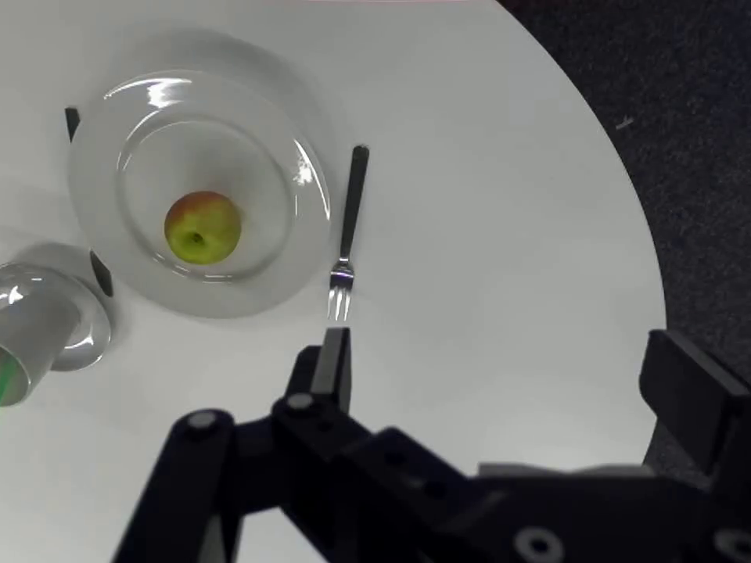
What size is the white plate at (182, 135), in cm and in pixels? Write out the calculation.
Physical size ~ 25.4 cm
Edges: (140, 76), (258, 311)
Apparent size = sqrt((258 - 140)**2 + (311 - 76)**2) = 263 px
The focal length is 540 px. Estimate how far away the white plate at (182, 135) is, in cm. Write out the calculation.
Depth = focal length * physical size / apparent size = 540 * 25.4 / 263 = 52.2 cm
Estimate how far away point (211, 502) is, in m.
0.084
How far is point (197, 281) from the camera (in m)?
0.578
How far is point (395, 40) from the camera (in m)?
0.476
